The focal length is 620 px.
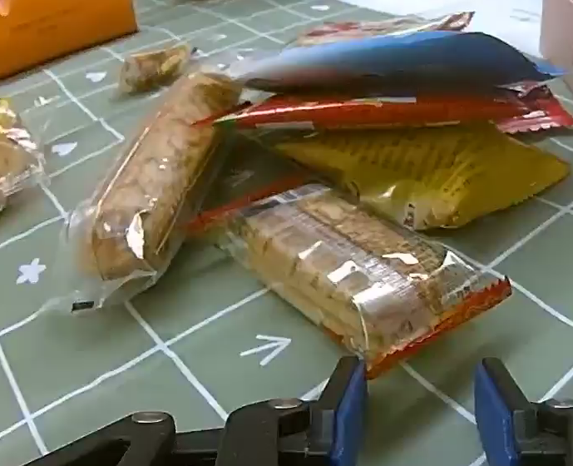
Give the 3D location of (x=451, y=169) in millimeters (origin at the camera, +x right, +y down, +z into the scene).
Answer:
(59, -23, 219)

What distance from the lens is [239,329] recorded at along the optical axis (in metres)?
0.194

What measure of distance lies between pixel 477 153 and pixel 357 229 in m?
0.061

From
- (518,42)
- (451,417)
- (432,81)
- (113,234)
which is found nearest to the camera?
(451,417)

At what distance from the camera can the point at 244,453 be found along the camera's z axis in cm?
8.4

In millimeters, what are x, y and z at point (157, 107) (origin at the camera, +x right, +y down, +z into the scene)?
(-57, -53, 263)

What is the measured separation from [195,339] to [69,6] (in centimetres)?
35.8

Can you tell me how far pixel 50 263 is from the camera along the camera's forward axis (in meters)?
0.236

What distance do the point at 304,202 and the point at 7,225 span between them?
0.142 meters

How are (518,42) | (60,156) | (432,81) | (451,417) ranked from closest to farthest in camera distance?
(451,417), (432,81), (60,156), (518,42)

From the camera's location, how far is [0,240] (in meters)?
0.252

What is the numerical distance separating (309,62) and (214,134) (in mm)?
52

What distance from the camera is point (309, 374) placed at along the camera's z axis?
17.5cm

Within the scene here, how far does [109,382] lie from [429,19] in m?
0.368

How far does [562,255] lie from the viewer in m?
0.202

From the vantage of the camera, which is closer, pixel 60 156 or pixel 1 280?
pixel 1 280

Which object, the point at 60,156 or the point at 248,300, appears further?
the point at 60,156

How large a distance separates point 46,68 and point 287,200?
0.319m

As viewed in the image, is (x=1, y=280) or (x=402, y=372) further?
(x=1, y=280)

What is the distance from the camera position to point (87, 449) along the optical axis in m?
0.087

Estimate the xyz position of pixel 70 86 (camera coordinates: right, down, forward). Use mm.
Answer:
(-150, -97, 397)

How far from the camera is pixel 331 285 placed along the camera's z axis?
6.73 inches

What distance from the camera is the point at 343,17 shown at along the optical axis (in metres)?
0.464
